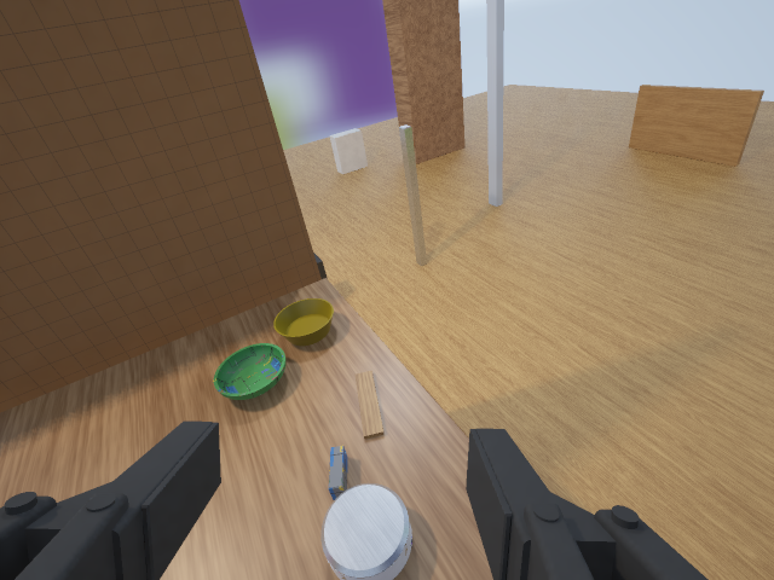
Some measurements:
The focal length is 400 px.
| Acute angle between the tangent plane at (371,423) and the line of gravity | 90° |
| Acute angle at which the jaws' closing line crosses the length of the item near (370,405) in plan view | 80° |
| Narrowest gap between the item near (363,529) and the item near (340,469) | 1.0 cm |
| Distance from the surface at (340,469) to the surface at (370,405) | 10.4 cm |
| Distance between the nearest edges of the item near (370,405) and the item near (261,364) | 10.4 cm |
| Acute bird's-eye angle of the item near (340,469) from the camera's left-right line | 86° |
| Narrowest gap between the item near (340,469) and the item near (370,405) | 2.9 cm |
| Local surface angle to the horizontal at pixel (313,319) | 3° |
